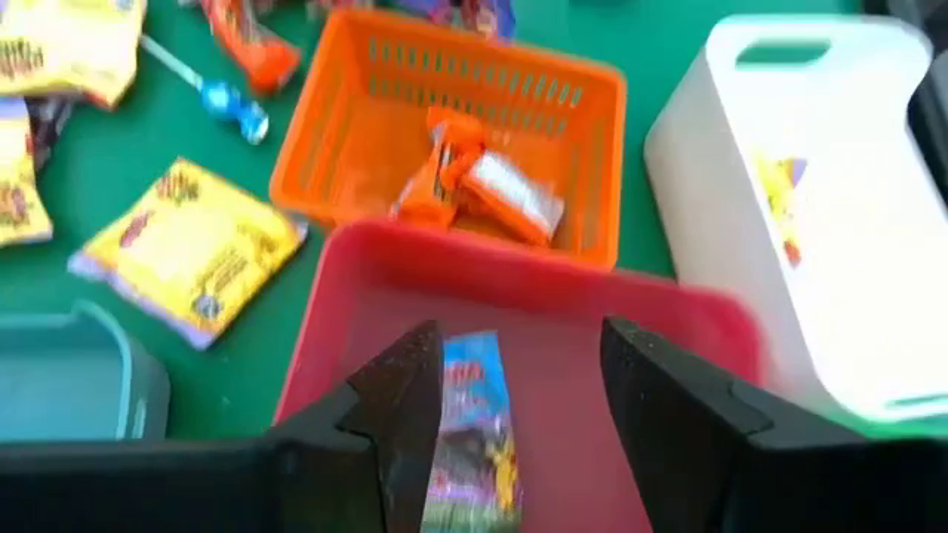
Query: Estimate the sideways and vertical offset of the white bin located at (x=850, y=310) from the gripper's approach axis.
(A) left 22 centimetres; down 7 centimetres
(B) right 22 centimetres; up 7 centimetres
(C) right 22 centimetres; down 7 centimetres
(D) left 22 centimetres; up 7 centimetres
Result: C
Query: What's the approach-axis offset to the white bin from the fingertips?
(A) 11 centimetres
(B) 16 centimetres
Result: B
